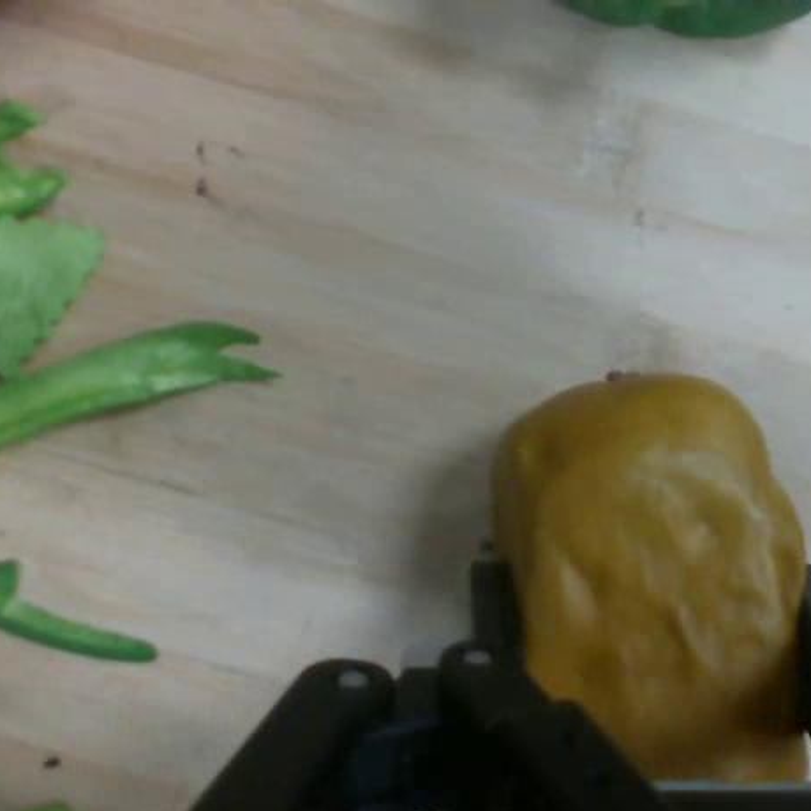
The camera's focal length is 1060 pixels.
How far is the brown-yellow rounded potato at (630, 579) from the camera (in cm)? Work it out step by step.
True size ≈ 4.3 cm
Endpoints: (516, 580), (805, 578)
Apparent size = √((805 - 516)² + (580 - 578)²) = 289 px
Distance = focal length × true size / apparent size = 1060 × 4.3 / 289 = 15.8 cm
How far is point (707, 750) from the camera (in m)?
0.153
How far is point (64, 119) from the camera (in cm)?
22.6
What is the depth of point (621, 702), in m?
0.154
